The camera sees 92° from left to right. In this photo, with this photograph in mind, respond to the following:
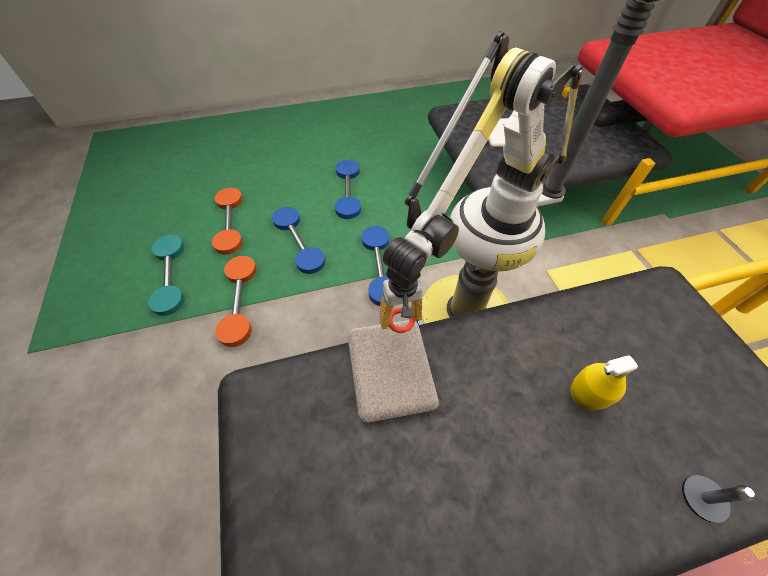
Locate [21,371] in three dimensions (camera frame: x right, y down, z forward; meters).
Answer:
(-1.875, 0.432, 1.901)

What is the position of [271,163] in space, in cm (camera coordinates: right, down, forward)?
(-87.8, -97.2, 286.8)

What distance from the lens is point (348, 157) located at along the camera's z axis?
2.912 m

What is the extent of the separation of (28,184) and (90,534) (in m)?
2.603

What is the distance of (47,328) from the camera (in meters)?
2.035

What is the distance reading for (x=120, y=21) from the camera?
2699 millimetres

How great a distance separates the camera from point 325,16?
3.014 m

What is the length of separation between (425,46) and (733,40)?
223.2 cm

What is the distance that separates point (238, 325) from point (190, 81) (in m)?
2.419

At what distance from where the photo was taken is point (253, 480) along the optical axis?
91.0 centimetres

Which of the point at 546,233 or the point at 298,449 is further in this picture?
the point at 546,233

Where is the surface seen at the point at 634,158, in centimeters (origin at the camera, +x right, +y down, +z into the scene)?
(150.1, -77.6, 220.1)

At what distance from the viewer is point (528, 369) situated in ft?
3.532

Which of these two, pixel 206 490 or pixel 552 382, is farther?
pixel 206 490

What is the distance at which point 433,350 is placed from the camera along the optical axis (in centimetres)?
111.1

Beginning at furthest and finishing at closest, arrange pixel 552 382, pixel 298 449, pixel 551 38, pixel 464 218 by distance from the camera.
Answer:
pixel 551 38
pixel 464 218
pixel 552 382
pixel 298 449

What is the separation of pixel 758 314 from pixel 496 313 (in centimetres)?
198.8

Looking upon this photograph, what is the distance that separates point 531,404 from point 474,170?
1.512 meters

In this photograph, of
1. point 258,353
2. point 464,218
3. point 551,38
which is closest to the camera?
point 464,218

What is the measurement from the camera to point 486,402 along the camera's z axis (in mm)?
1021

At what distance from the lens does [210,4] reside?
2.759m

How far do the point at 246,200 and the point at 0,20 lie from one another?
205.7 cm

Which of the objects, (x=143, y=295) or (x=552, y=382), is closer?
(x=552, y=382)
